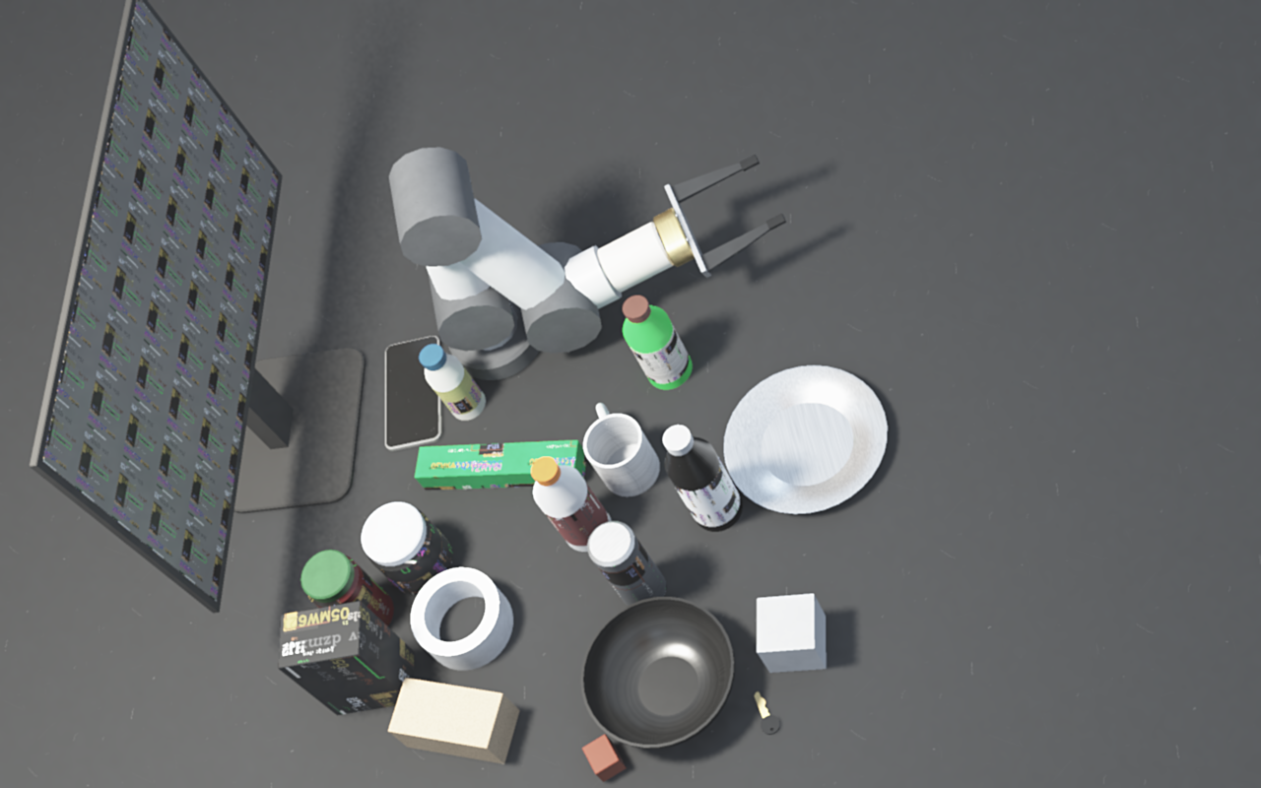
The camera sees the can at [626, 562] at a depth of 1.98 m.
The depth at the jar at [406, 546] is 2.11 m.
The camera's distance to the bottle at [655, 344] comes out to 2.14 m.
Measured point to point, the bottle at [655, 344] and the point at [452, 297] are 0.25 m apart.
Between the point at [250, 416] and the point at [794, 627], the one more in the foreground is the point at [794, 627].
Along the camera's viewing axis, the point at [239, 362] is 2.21 m out.
